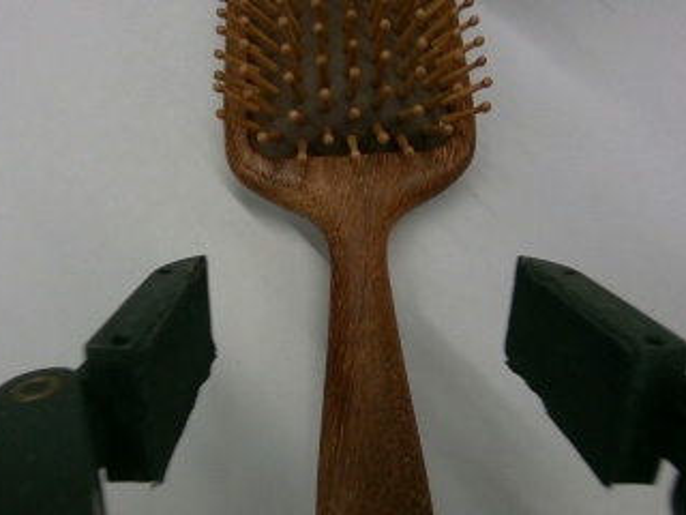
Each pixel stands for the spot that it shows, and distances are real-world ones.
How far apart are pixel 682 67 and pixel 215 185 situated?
7.17 inches

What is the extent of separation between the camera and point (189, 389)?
83 millimetres

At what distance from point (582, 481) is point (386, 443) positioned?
0.062 m

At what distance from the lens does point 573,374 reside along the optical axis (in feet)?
0.262

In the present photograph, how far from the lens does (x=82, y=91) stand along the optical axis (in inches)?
6.82

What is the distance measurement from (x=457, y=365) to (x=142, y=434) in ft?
0.340

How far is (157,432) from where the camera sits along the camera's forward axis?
69 millimetres

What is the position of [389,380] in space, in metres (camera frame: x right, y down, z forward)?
(0.012, 0.034, 0.128)

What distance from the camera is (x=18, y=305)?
0.148m

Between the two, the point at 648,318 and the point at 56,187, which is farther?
the point at 56,187

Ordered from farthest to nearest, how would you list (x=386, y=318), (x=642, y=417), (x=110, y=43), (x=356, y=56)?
(x=110, y=43), (x=356, y=56), (x=386, y=318), (x=642, y=417)

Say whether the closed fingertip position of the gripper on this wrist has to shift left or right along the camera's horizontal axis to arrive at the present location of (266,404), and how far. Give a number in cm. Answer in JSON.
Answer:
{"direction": "left", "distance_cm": 2.6}

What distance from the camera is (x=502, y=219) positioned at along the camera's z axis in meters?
0.162

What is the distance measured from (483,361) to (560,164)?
0.077 meters

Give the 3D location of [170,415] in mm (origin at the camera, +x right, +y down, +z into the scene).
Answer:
(-28, 26, 74)

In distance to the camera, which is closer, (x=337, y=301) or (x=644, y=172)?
(x=337, y=301)

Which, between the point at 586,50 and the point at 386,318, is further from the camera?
the point at 586,50

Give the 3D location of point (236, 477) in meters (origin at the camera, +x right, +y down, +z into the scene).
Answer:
(-0.031, 0.065, 0.135)

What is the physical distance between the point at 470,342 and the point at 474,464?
36 mm

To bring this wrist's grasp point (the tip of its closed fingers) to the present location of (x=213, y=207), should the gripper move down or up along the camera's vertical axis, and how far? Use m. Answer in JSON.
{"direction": "up", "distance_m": 0.024}

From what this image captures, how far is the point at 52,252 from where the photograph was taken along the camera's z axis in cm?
15.3

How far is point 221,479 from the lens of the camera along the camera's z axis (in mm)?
135

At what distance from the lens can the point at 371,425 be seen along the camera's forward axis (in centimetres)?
12.3

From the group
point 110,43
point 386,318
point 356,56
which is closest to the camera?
point 386,318

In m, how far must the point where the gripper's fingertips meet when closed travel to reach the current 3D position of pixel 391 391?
0.035

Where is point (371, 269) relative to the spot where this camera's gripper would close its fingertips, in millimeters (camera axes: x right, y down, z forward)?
(6, -3, 27)

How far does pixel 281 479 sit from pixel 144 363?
0.285 ft
